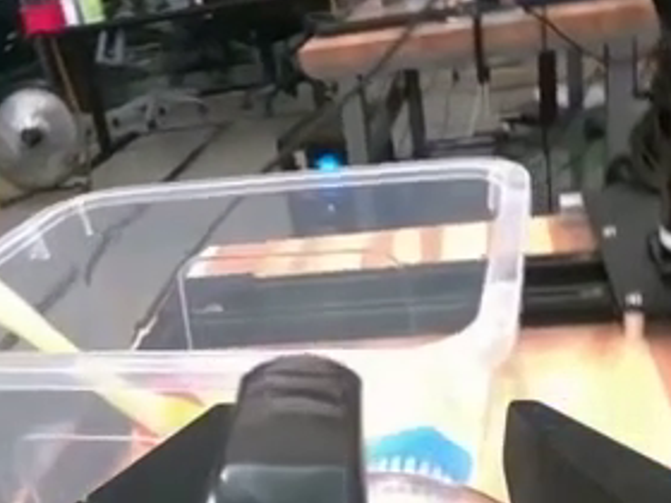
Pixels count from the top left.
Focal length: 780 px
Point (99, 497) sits 7.4 cm from the camera.
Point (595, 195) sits 59.7 cm from the camera.
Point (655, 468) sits 8.3 cm from the camera.
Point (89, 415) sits 29.2 cm from the camera.
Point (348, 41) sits 166.0 cm from the camera.
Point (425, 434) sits 22.6 cm from the camera.
